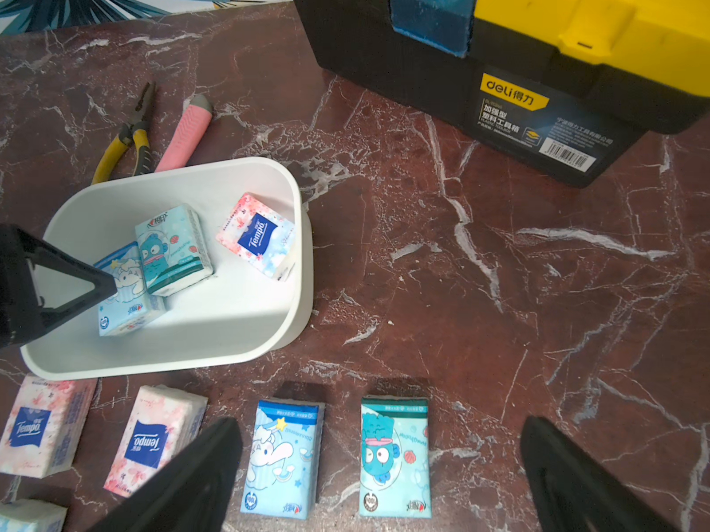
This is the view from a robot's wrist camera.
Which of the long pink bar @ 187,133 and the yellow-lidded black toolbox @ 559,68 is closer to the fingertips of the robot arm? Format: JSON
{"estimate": "yellow-lidded black toolbox"}
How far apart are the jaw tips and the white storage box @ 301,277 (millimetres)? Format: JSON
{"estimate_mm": 154}
